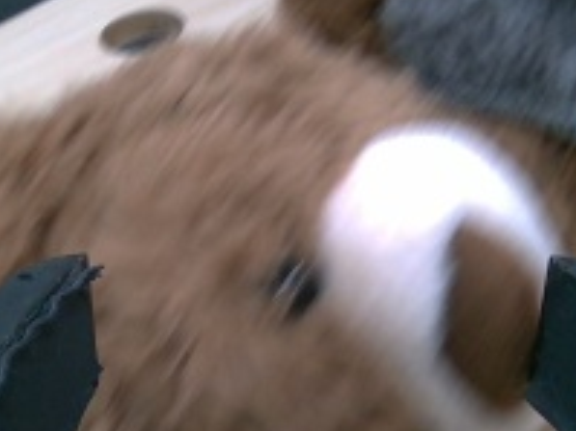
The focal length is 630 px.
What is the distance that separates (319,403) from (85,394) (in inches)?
1.33

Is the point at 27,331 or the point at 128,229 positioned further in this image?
the point at 128,229

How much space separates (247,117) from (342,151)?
20 millimetres

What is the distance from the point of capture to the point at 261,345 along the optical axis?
0.097m

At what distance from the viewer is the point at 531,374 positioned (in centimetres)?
9.3

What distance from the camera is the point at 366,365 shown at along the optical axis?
0.090m

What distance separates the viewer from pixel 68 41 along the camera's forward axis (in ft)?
1.212

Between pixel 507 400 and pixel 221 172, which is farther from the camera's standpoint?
pixel 221 172

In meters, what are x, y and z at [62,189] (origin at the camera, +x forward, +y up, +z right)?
(0.119, 0.005, -0.043)

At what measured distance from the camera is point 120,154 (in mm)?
122

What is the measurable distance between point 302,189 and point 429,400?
0.135ft

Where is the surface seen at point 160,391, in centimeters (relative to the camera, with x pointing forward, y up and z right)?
(9.1, -2.6, -1.9)

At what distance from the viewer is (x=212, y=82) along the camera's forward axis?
0.125 m

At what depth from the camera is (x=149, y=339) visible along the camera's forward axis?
0.304 feet

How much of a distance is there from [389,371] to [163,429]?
0.035 m

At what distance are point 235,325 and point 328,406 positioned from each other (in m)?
0.019

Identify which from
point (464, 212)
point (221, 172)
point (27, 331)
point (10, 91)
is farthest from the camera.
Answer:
point (10, 91)

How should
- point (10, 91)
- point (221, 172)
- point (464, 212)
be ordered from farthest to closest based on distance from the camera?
point (10, 91) > point (221, 172) > point (464, 212)

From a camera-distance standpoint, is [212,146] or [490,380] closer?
[490,380]

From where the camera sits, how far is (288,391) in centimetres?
9.1

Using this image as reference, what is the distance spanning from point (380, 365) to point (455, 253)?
0.020m

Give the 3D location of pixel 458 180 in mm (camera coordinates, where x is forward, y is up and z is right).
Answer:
(100, 5, 27)

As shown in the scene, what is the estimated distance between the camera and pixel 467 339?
0.291 ft
